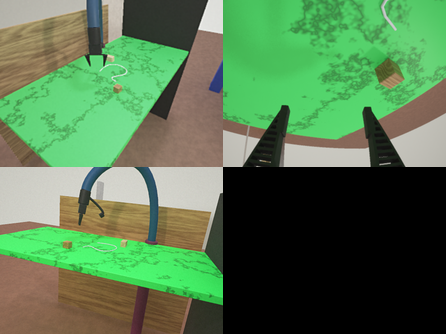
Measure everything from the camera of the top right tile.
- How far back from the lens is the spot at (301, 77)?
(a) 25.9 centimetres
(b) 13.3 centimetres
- a
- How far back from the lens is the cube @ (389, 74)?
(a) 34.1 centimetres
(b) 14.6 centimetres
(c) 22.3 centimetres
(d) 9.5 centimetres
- c
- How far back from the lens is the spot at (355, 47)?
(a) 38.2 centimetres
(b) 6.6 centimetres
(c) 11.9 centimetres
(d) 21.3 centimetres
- d
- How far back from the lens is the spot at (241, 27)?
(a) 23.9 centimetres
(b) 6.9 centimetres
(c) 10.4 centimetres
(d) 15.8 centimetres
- d
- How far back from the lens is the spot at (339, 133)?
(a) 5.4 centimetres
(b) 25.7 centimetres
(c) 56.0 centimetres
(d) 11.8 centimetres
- c
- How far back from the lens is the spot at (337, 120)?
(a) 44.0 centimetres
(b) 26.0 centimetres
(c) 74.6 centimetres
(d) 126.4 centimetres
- a
